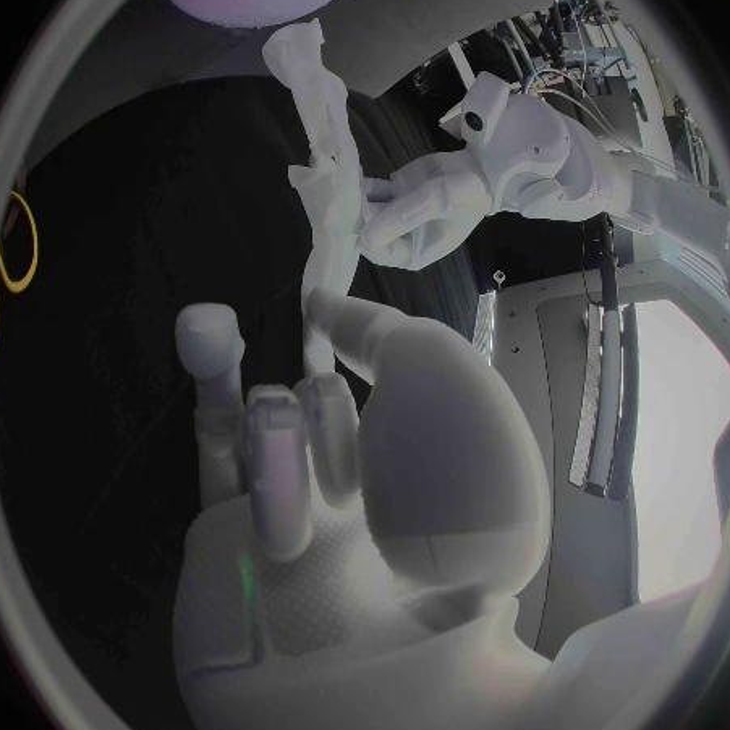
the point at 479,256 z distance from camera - 233.1 cm
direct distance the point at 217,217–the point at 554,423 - 197.6 cm
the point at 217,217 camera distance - 44.4 cm
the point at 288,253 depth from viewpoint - 62.9 cm
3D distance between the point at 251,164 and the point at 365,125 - 91.1 cm
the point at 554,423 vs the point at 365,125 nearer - the point at 365,125
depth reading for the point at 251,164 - 50.3 cm
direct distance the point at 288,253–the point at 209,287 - 26.8 cm
